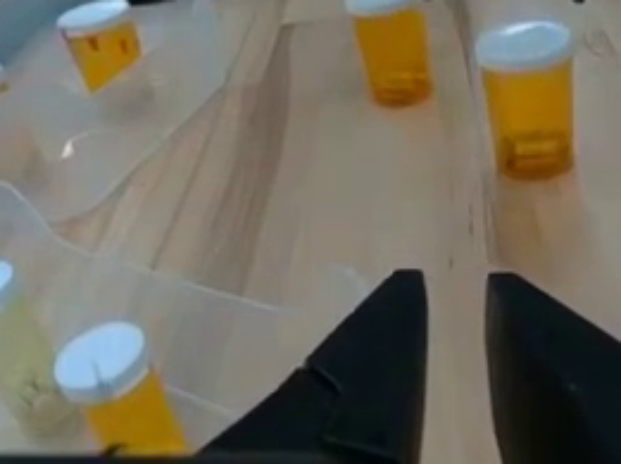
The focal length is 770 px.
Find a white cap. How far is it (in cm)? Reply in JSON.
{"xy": [103, 360], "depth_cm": 22.1}
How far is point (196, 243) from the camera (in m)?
0.378
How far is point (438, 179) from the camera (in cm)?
39.0
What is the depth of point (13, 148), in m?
0.422
